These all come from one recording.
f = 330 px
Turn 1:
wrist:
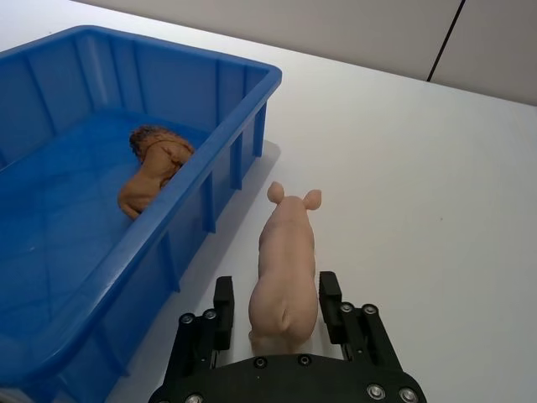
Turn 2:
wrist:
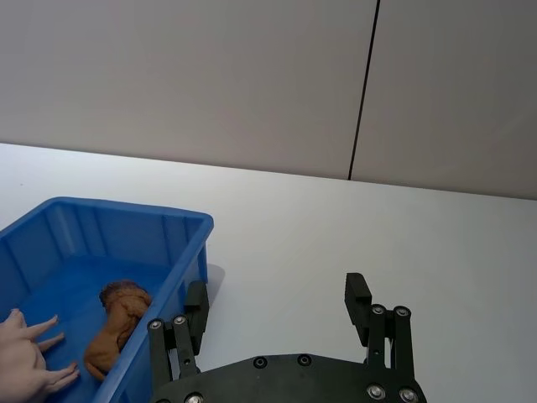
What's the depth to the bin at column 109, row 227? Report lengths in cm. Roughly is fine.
34
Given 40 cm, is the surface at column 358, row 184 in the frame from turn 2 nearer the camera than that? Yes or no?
No.
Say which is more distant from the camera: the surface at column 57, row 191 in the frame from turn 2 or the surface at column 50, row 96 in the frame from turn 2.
surface at column 50, row 96 in the frame from turn 2
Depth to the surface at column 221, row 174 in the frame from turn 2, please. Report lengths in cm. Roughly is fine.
56
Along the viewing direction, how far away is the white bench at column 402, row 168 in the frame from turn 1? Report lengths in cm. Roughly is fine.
31
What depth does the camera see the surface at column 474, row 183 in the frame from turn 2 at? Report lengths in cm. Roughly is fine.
52
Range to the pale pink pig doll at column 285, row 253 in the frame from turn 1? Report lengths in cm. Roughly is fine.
16
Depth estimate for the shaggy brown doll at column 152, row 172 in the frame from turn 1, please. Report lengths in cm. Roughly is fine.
21
